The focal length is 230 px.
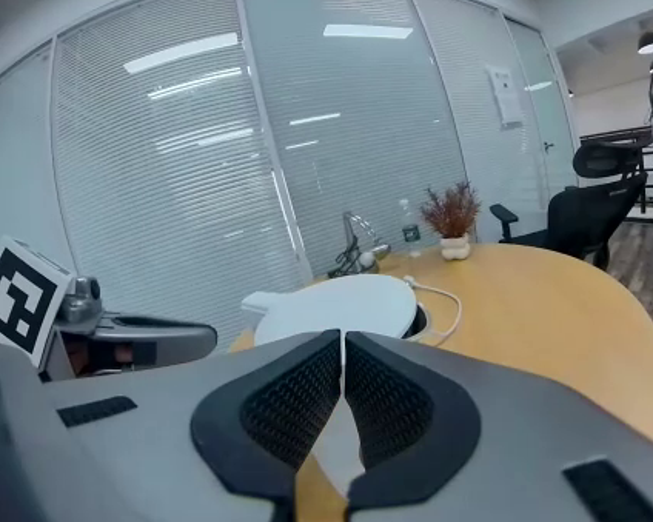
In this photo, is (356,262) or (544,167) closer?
(356,262)

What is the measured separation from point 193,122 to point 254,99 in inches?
11.17

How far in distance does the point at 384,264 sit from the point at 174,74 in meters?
1.223

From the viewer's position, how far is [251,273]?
1013 mm

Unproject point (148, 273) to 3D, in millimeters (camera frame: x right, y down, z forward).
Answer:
(-769, 81, 900)

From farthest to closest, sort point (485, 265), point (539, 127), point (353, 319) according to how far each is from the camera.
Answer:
point (539, 127), point (485, 265), point (353, 319)

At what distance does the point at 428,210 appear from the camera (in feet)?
2.415

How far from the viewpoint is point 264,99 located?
845 millimetres

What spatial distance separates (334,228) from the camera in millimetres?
1056

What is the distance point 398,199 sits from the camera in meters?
1.103

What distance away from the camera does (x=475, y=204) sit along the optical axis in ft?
2.093

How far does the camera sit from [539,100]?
126.8 cm

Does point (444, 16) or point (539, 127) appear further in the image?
point (539, 127)

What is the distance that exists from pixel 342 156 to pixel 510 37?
204.7cm

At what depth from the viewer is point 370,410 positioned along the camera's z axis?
0.305ft

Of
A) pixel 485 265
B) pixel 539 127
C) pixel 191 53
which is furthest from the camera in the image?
pixel 539 127

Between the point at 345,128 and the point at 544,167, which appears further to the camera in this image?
the point at 544,167

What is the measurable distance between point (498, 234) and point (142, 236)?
2.011 meters

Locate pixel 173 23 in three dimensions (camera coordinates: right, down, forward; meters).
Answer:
(-0.761, -1.051, 0.636)

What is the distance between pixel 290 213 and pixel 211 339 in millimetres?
840

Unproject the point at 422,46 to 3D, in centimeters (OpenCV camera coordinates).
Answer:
(55.9, -123.5, 93.7)

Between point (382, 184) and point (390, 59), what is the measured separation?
708 millimetres

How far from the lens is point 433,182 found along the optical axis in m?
1.137
